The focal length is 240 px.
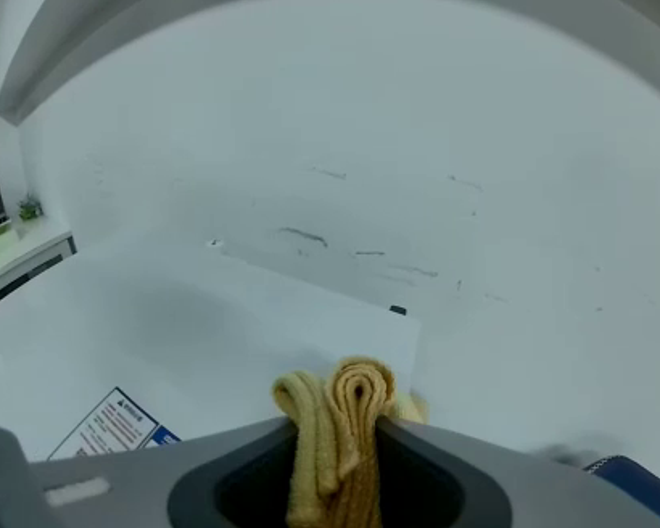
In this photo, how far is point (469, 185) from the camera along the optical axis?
260 mm

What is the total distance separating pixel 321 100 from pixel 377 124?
80 millimetres

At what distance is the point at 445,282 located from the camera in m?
0.313

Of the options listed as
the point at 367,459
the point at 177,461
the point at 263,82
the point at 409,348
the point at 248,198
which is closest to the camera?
the point at 177,461

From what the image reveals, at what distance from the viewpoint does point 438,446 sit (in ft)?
0.203

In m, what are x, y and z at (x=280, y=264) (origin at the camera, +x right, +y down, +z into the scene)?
(-0.083, 0.000, 0.411)

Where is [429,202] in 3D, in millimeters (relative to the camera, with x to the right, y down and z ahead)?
(121, -79, 286)

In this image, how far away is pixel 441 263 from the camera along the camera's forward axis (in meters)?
0.306

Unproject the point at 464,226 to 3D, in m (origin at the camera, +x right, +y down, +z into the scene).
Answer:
(0.165, -0.051, 0.278)

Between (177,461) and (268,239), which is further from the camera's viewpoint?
(268,239)

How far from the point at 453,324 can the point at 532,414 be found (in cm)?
28.1

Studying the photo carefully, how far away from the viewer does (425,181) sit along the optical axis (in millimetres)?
279

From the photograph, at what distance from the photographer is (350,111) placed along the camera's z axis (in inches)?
11.13

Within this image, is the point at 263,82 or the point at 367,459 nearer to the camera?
the point at 367,459

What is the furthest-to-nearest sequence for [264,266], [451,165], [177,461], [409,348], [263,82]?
1. [264,266]
2. [263,82]
3. [451,165]
4. [409,348]
5. [177,461]

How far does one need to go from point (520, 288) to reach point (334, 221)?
275mm

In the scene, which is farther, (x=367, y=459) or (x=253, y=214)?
(x=253, y=214)

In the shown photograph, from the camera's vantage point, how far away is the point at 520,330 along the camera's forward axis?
287 mm

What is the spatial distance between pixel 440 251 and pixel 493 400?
308mm

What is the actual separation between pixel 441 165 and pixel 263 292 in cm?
24.4

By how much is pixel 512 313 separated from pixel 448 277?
0.111 meters

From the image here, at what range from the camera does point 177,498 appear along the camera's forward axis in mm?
36

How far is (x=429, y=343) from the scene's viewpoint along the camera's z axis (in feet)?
1.170
